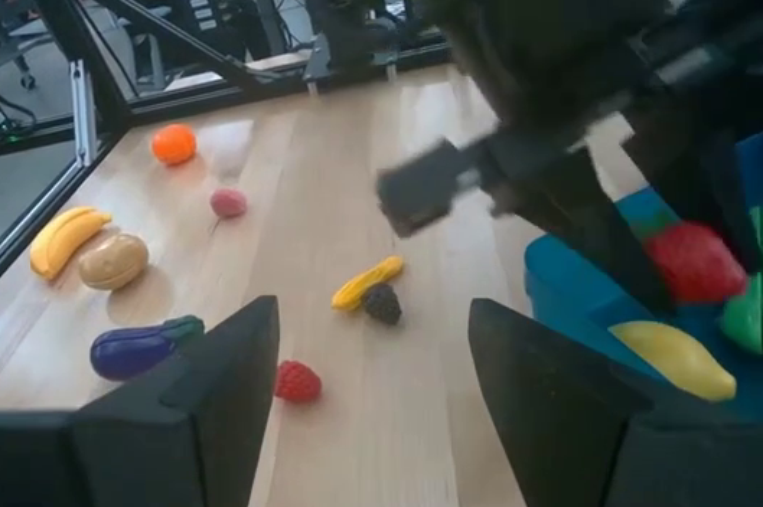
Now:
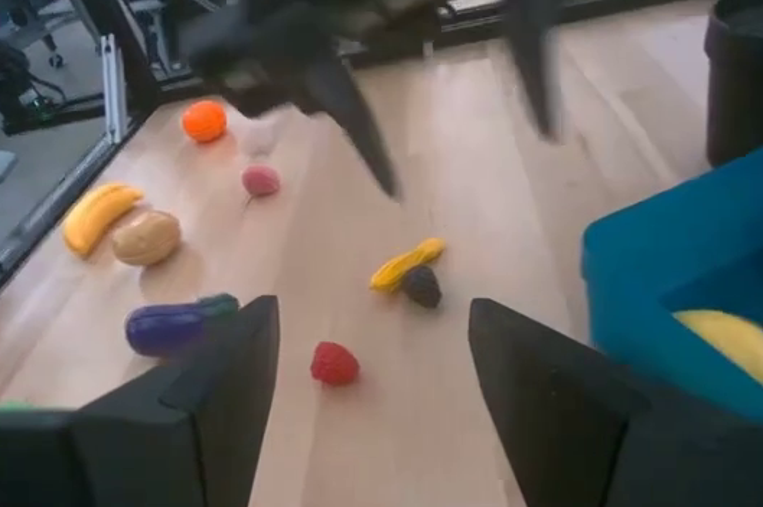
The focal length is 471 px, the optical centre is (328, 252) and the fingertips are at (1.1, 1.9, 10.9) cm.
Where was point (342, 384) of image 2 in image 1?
[305, 402]
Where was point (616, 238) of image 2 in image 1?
[554, 256]
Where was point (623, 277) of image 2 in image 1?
[559, 293]
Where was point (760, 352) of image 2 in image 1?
[690, 360]
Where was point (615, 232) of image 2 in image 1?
[552, 251]
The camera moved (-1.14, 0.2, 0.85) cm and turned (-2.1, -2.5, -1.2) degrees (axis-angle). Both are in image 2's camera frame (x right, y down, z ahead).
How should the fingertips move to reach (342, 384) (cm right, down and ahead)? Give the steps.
Match in image 1: (305, 402)
Lens distortion: small
With the camera's turn undone = (305, 402) rotated by (2.1, 2.5, 1.2) degrees = (323, 383)
Disparity in x = 323 − 342 = -19 px
Pixels from centre = 323 − 328 = -5 px
Depth = (focal length × move right − pixels from centre × move ahead) / disparity = (471 × (-1.14) − (-5) × 0.85) / (-19) = (-536.94 − (-4.25)) / (-19) = -532.69 / (-19) = 28.0 cm
Right of the camera = (x − centre x) × depth / focal length = (342 − 328) × 28.0 / 471 = 0.8 cm
Down from the camera = (y − centre y) × depth / focal length = (384 − 252) × 28.0 / 471 = 7.8 cm
From the fingertips = (right, down, depth) − fingertips = (0.8, 7.8, 28.0) − (1.1, 1.9, 10.9) = (-0.3, 5.9, 17.1) cm
Between the fingers? no
